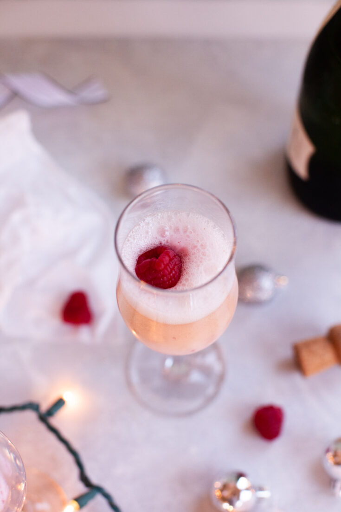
The real-world width of the cork at <315, 355> is close to 2.7 centimetres.
As the crow flies, the cork at <315, 355> to the silver ornament ball at <258, 283> is 6.2 centimetres.
In the depth comparison of the cork at <315, 355> and the champagne flute at <180, 305>, the closer one is the champagne flute.
The breadth of the silver ornament ball at <258, 283> is about 2.6 centimetres.
The true width of the champagne flute at <180, 305> is 6.7 centimetres.
